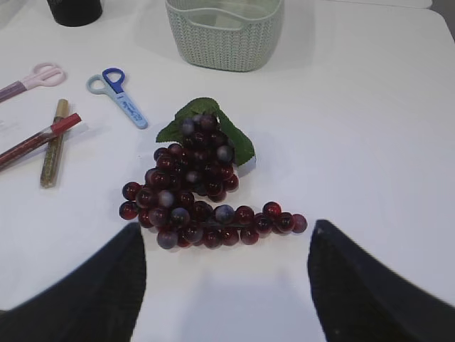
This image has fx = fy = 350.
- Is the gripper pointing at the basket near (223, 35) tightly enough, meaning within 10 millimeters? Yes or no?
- No.
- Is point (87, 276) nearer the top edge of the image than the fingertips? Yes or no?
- No.
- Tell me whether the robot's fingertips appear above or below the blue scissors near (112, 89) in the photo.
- Below.
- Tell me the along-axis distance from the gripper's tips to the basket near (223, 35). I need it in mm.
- 376 millimeters.
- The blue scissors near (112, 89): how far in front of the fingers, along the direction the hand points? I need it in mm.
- 375 millimeters.
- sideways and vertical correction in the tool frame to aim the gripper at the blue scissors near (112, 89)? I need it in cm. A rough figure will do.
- Left: 15 centimeters, then down: 4 centimeters.
